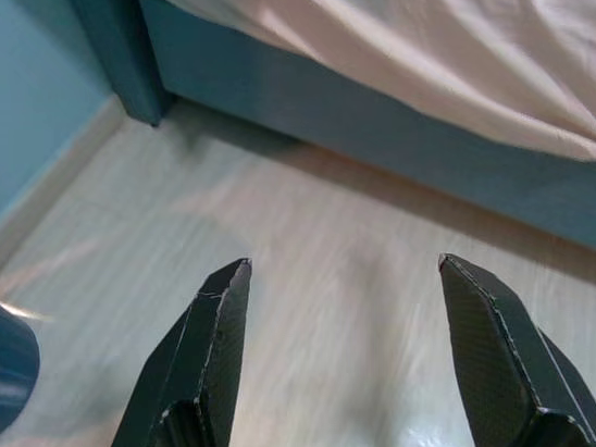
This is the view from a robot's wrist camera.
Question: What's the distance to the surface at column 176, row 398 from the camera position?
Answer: The surface at column 176, row 398 sits about 69 millimeters away.

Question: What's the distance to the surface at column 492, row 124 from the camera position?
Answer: The surface at column 492, row 124 sits about 518 millimeters away.

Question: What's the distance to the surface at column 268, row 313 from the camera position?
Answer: The surface at column 268, row 313 sits about 718 millimeters away.

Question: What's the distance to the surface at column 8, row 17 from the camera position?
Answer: The surface at column 8, row 17 sits about 599 millimeters away.

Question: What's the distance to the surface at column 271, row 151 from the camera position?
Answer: The surface at column 271, row 151 sits about 874 millimeters away.

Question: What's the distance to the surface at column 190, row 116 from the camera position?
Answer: The surface at column 190, row 116 sits about 909 millimeters away.

